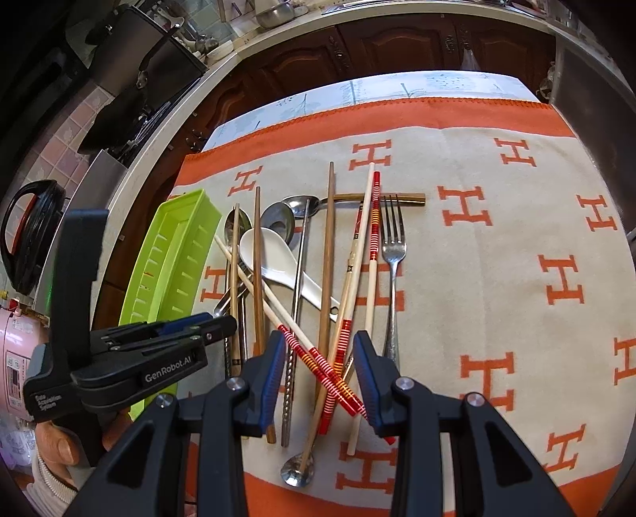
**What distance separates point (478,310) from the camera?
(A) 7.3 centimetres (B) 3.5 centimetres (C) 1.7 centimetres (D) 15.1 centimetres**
(D) 15.1 centimetres

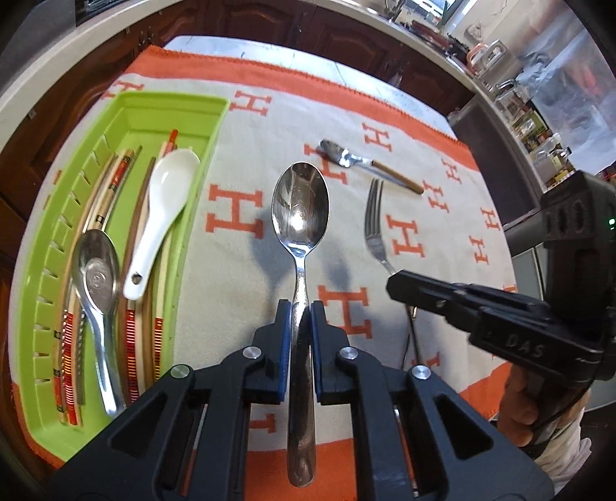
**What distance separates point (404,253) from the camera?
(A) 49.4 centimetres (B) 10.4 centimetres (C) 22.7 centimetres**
(C) 22.7 centimetres

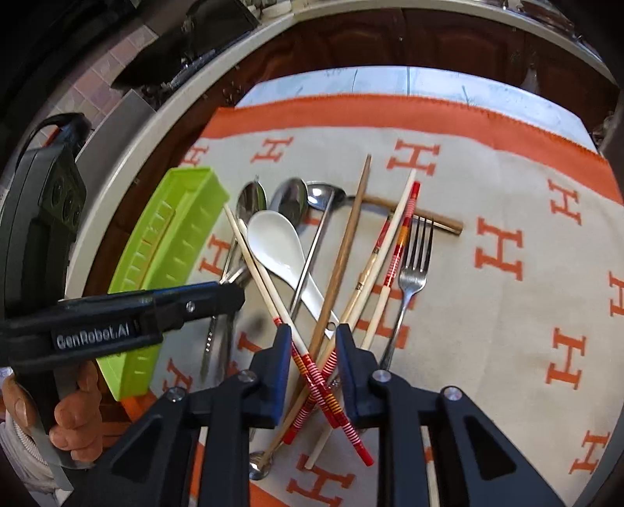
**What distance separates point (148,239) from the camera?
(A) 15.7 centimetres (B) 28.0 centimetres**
(B) 28.0 centimetres

